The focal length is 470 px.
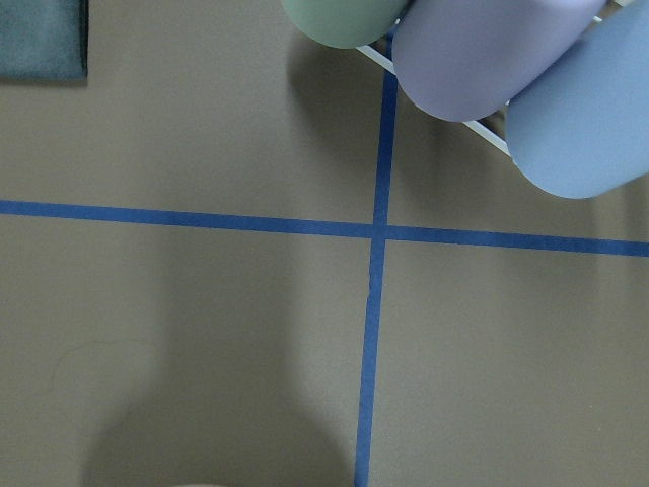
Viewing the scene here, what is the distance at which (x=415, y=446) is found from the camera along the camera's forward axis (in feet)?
1.096

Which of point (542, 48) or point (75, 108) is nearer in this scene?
point (542, 48)

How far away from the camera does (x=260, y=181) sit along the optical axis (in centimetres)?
33.4

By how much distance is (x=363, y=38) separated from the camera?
0.263 metres

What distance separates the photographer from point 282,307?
335mm

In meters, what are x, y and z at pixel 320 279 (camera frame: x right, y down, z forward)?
(-0.003, 0.027, 0.334)

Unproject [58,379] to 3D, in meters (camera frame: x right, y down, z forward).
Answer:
(-0.196, 0.101, 0.343)

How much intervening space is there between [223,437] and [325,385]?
0.083 metres

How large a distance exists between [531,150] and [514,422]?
0.646ft

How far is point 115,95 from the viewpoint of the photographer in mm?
336

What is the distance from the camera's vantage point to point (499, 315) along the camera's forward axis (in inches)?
12.97

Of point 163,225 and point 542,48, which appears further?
point 163,225

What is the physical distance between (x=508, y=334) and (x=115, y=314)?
282 mm

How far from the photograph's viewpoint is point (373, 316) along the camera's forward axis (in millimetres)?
333

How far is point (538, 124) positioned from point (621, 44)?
5.6 cm

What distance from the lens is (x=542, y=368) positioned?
0.329 m

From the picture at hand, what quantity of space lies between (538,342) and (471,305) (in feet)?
0.176

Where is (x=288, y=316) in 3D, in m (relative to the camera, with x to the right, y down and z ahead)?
(-0.027, 0.053, 0.335)

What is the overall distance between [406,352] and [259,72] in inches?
8.82

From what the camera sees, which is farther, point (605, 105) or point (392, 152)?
point (392, 152)

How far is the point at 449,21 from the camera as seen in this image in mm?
200
